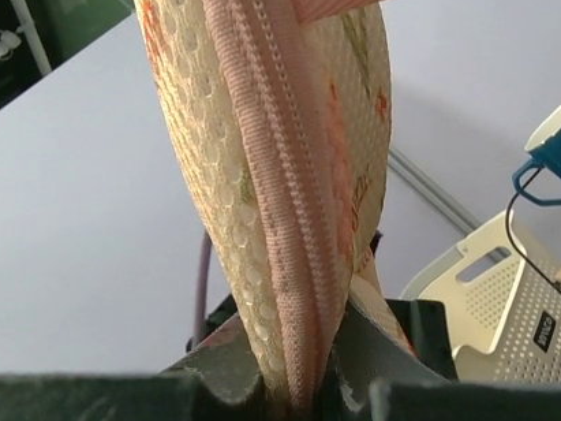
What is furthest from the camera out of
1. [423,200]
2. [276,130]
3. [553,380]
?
[423,200]

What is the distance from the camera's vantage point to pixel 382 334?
9.3 cm

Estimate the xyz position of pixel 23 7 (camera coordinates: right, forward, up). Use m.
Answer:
(-0.996, 2.123, 0.790)

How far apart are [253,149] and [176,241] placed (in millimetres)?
865

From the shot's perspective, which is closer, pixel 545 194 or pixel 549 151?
pixel 549 151

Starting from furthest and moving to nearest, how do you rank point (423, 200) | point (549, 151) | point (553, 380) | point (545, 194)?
point (423, 200), point (545, 194), point (553, 380), point (549, 151)

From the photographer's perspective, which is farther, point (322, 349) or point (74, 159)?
point (74, 159)

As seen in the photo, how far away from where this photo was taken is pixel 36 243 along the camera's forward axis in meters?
0.878

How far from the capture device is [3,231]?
2.872ft

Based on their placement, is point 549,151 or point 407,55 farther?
point 407,55

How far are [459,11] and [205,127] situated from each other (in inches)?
29.09

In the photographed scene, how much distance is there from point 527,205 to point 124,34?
0.791m

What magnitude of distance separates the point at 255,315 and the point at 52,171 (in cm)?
91.3

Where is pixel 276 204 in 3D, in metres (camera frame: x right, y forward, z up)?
(0.000, 0.076, 0.001)

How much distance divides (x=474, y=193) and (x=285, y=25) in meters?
0.979

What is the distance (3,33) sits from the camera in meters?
2.117

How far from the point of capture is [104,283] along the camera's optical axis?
88.2 centimetres

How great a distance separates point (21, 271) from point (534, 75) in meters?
0.817

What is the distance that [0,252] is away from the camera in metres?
0.866

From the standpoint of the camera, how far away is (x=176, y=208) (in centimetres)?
93.3

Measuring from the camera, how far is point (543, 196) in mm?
846

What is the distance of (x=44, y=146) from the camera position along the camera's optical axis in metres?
0.922

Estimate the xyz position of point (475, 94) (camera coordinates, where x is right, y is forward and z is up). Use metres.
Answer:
(0.303, 0.806, 0.179)
